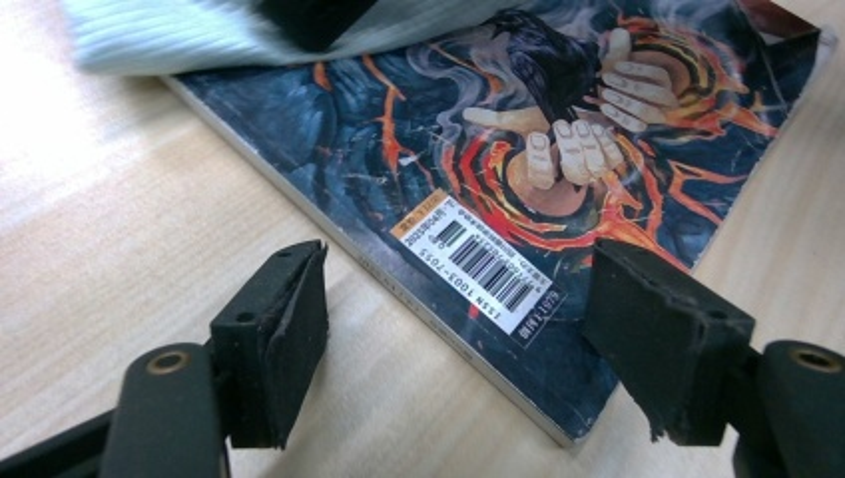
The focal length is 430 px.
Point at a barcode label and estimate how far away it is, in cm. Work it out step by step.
Pixel: (479, 261)
Endpoints: (415, 209), (531, 310)
Apparent size = √((531 - 415)² + (310 - 209)²) = 154 px
True size ≈ 4.1 cm
Distance from the camera = focal length × true size / apparent size = 430 × 4.1 / 154 = 11.4 cm
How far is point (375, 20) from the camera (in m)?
0.154
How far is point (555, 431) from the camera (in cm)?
10.0
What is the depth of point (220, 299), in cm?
10.9
